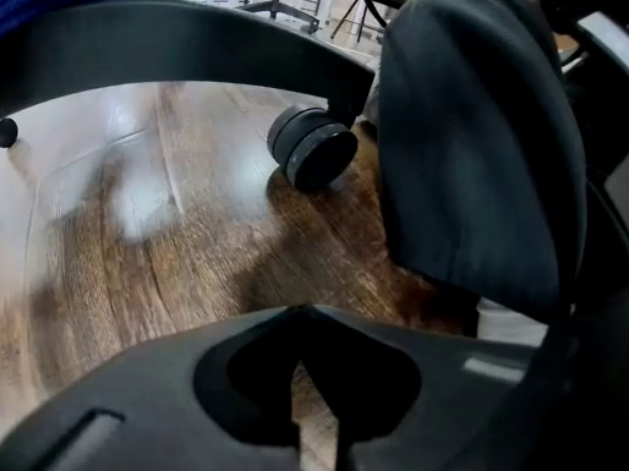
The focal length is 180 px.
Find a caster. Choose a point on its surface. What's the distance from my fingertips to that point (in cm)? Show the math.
Where the fingertips would meet: pixel (312, 302), depth: about 11.0 cm
Caster: pixel (315, 147), depth: about 11.9 cm
Ahead = object depth - fingertip depth = 11.9 - 11.0 = 0.9 cm
Right of the fingertips: about 0.3 cm
Down from the fingertips: about -10.1 cm
Distance = sqrt(ahead^2 + right^2 + down^2) = sqrt(0.9^2 + 0.3^2 + (-10.1)^2) = 10.1 cm
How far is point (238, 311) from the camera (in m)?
0.100
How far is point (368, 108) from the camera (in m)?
0.220
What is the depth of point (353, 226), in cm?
14.8
